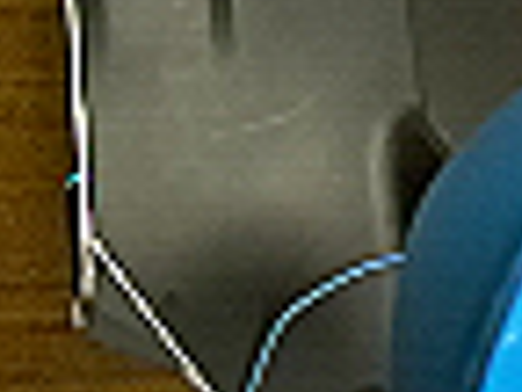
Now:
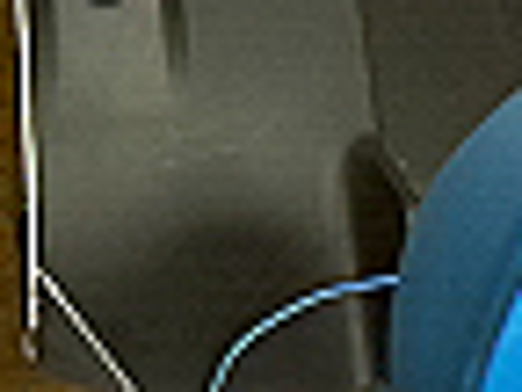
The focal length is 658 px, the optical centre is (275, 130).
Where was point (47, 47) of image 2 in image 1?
[96, 18]
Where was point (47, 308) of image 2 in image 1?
[99, 276]
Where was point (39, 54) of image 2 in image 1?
[89, 25]
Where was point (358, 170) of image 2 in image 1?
[402, 143]
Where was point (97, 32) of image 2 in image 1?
[143, 4]
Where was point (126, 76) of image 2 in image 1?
[173, 48]
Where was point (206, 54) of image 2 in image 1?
[251, 26]
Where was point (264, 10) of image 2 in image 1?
out of view
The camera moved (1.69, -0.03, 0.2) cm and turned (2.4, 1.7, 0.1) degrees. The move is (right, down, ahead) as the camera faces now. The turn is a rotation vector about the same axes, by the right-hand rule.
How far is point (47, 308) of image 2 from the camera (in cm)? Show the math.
Match in image 1: (99, 276)
Lens distortion: small
With the camera's turn undone = (99, 276) rotated by (-2.4, -1.7, -0.1) degrees = (76, 307)
Shift in x = 76 - 47 = 29 px
Pixels from centre = 76 - 275 = -199 px
Depth = (focal length × move right - pixels from centre × move ahead) / shift = (658 × 1.69 - (-199) × 0.2) / 29 = (1112.02 - (-39.8)) / 29 = 1151.82 / 29 = 39.7 cm
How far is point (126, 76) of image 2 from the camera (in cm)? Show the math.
Match in image 1: (173, 48)
Lens distortion: small
With the camera's turn undone = (173, 48) rotated by (-2.4, -1.7, -0.1) degrees = (153, 76)
Shift in x = 153 - 126 = 27 px
Pixels from centre = 153 - 275 = -122 px
Depth = (focal length × move right - pixels from centre × move ahead) / shift = (658 × 1.69 - (-122) × 0.2) / 27 = (1112.02 - (-24.4)) / 27 = 1136.42 / 27 = 42.1 cm
